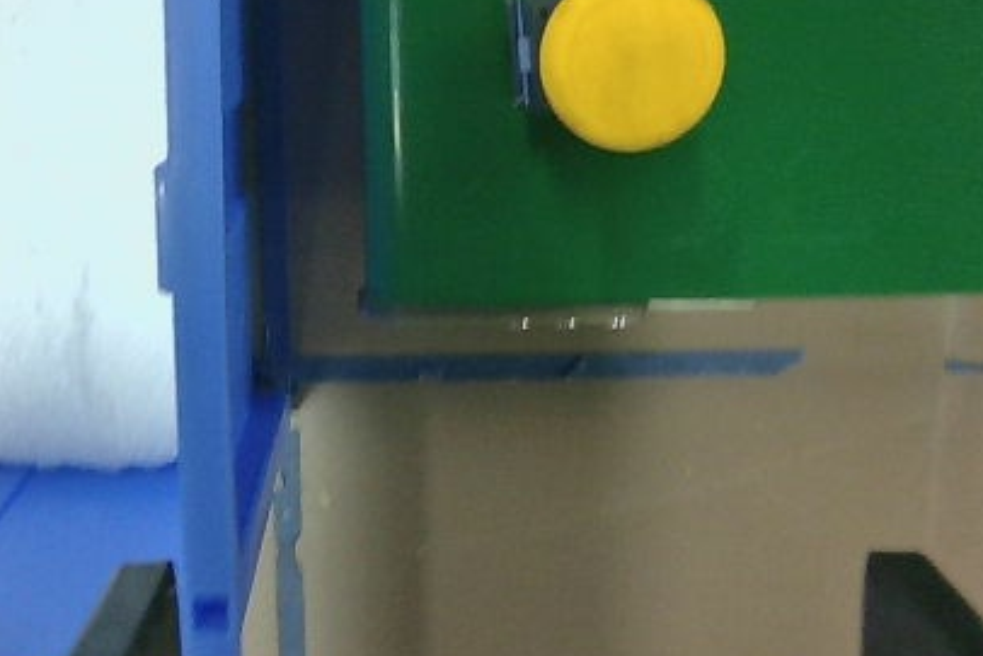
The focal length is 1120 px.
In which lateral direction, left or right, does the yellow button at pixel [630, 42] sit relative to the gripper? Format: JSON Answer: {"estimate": "right"}
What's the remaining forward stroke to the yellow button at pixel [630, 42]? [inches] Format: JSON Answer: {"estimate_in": 4.5}
